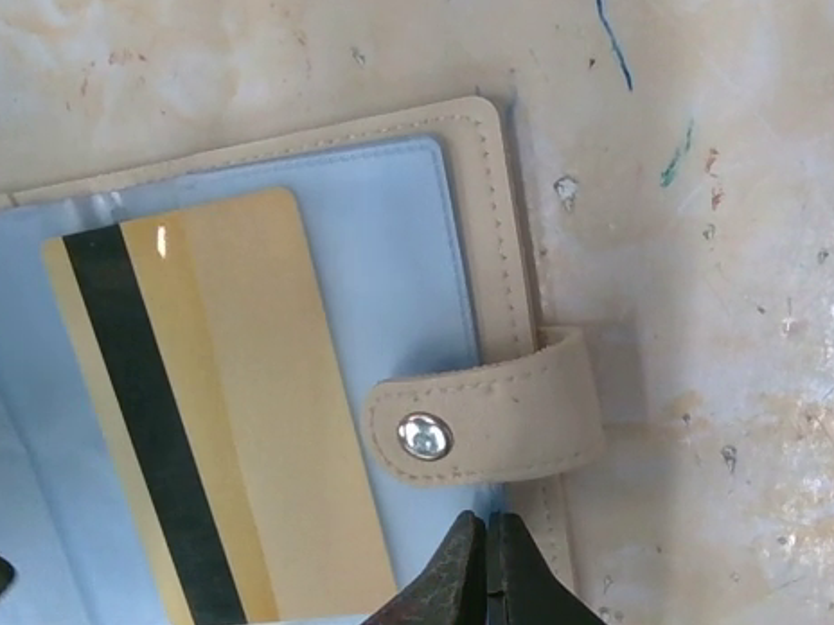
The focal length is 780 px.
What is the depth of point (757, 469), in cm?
14.4
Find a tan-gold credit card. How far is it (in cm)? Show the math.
Location: (186, 291)
Endpoints: (166, 214), (271, 621)
Apparent size = sqrt((271 - 166)^2 + (621 - 214)^2) = 420 px
Physical size: about 8.5 cm
Distance = focal length * physical size / apparent size = 780 * 8.5 / 420 = 15.8 cm
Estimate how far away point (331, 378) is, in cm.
14.8
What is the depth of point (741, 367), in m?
0.139
